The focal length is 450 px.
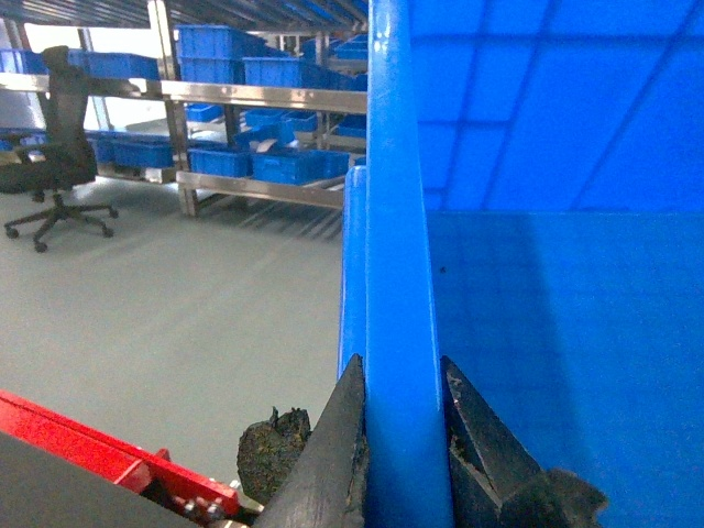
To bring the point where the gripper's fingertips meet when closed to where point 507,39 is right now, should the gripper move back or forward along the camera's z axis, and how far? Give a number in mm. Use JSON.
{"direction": "forward", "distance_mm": 105}

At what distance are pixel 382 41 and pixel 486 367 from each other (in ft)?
0.60

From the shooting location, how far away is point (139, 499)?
38.0 cm

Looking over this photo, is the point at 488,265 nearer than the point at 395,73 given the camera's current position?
No

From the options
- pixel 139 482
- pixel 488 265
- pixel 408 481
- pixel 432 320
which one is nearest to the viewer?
pixel 408 481

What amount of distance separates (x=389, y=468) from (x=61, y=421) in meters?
0.49

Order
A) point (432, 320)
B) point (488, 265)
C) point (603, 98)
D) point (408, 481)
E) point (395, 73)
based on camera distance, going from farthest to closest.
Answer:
point (488, 265)
point (603, 98)
point (395, 73)
point (432, 320)
point (408, 481)

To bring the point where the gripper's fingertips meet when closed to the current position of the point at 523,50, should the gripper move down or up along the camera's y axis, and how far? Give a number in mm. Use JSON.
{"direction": "up", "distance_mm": 129}

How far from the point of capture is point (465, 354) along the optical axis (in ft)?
0.86

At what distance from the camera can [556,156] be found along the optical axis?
274mm

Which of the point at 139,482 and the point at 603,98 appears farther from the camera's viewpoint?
the point at 139,482

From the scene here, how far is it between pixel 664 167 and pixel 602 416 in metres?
0.16

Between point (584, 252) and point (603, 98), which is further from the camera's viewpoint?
point (584, 252)

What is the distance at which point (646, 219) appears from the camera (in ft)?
1.00

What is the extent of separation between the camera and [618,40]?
0.672 feet

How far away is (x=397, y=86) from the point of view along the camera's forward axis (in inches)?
5.55

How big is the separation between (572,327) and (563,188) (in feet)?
0.31

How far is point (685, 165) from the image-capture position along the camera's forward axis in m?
0.28

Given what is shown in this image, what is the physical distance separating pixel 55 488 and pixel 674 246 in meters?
0.52

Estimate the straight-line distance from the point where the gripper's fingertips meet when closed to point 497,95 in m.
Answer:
0.19

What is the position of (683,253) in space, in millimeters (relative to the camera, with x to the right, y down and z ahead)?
(207, -14, 288)

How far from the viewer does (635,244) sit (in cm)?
29.5

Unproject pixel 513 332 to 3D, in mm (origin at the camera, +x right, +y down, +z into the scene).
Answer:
(90, 35, 268)

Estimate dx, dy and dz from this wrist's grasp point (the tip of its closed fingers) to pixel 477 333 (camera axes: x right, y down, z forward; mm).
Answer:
(60, 13, 169)

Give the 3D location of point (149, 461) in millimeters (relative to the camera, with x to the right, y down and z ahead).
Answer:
(-191, 166, 396)

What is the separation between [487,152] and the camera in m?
0.27

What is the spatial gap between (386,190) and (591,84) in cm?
17.2
